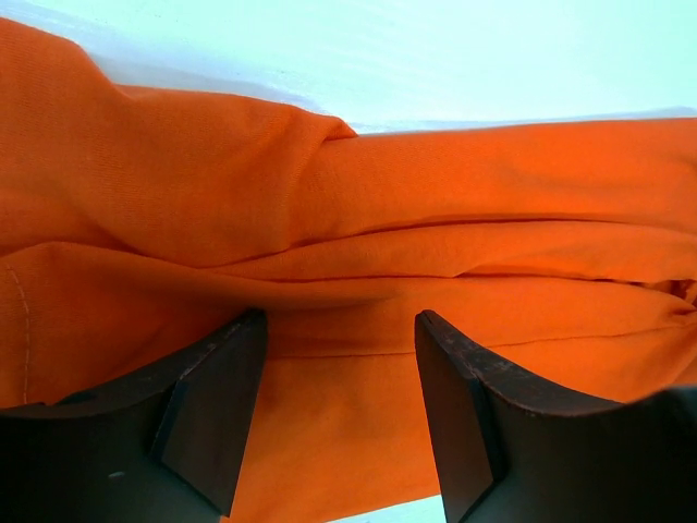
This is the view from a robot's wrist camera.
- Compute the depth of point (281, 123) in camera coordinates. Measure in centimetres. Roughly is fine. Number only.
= 12
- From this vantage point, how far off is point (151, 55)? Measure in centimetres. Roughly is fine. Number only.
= 12
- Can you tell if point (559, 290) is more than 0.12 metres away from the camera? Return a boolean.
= True
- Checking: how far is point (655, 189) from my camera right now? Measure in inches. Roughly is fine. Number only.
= 9
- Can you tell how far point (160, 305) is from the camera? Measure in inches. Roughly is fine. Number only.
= 5
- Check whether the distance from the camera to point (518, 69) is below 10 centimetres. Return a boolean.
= False
